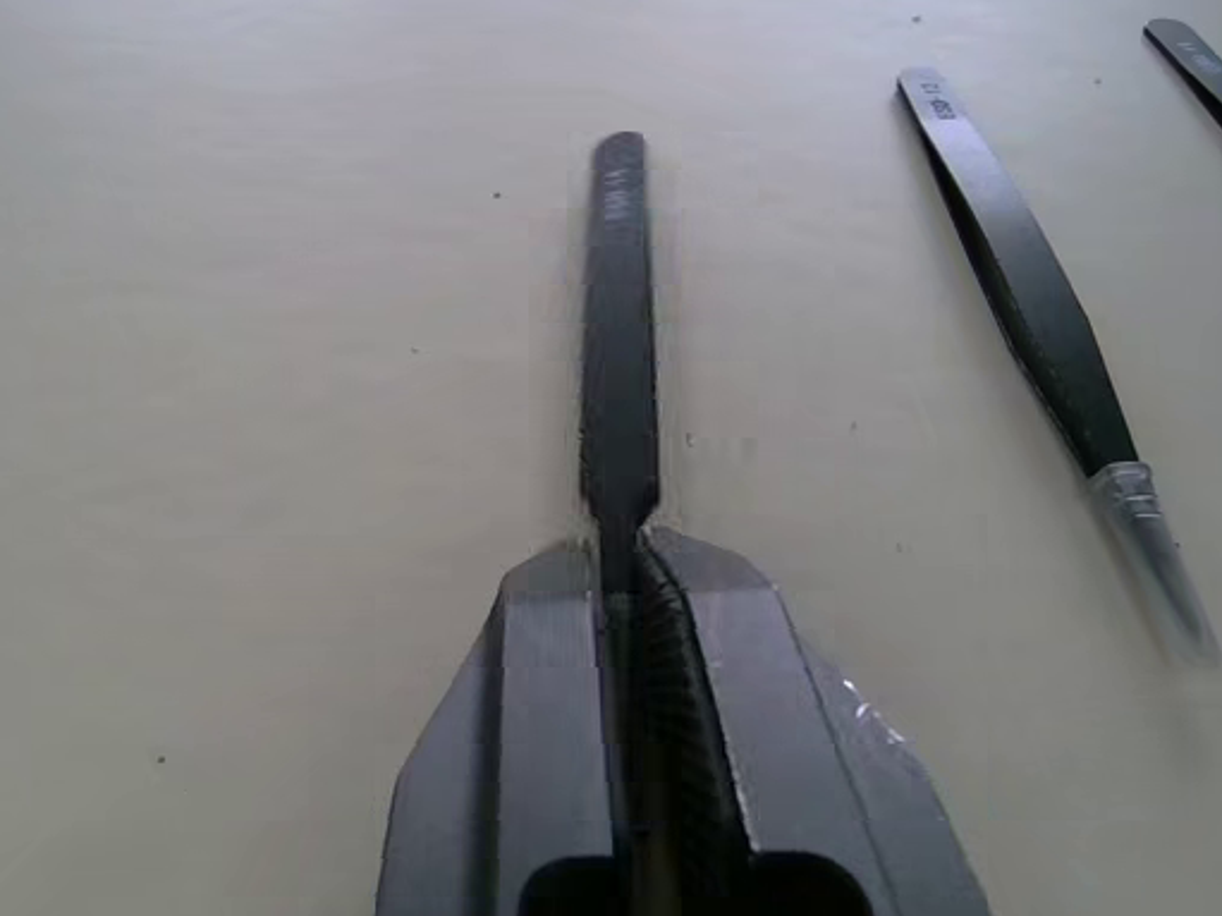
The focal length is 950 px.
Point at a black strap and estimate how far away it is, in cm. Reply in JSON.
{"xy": [1036, 307], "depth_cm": 13.2}
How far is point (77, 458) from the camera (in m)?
0.115
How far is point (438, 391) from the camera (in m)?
0.123
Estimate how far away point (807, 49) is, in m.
0.188
